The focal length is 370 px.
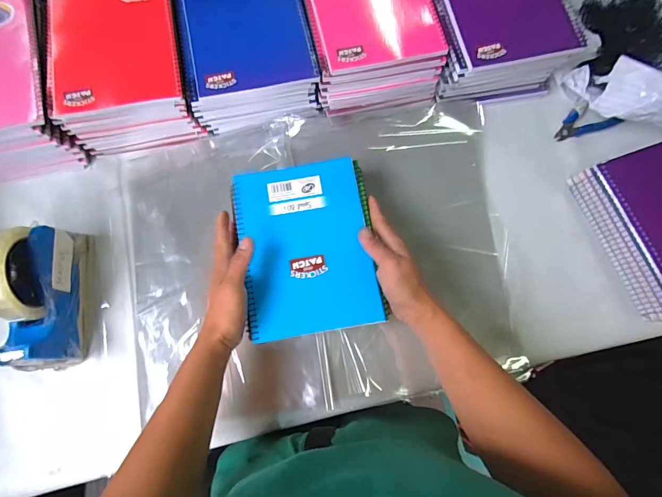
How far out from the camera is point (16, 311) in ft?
1.188

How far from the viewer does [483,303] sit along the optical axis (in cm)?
47.1

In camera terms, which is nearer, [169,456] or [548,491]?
[548,491]

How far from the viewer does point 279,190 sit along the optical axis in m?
0.440

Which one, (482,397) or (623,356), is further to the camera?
(623,356)

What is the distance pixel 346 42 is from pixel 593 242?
406mm

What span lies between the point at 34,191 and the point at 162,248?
201 mm

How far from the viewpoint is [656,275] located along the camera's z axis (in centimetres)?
44.8

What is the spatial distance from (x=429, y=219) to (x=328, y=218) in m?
0.154

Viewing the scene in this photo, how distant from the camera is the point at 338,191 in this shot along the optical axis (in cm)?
44.5

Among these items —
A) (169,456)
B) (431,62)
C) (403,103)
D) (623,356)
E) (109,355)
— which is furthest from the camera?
(623,356)

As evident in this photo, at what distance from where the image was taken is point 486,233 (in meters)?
0.506

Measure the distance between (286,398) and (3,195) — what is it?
0.469 metres

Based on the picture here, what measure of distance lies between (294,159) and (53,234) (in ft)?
1.017

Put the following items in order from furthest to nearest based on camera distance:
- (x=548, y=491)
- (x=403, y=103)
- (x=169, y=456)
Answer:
(x=403, y=103) > (x=169, y=456) > (x=548, y=491)

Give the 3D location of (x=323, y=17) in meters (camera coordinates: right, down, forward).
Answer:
(-0.011, -0.288, 0.464)

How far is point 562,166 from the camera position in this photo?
0.530m

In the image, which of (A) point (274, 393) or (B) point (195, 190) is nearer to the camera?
(A) point (274, 393)

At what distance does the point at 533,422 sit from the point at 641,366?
54.8cm

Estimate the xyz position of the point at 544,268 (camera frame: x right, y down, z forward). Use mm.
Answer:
(270, 26, 493)

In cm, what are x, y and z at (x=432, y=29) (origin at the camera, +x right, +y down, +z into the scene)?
(12.3, -26.8, 46.5)

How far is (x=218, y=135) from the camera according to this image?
1.675ft

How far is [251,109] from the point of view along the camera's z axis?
1.572 feet
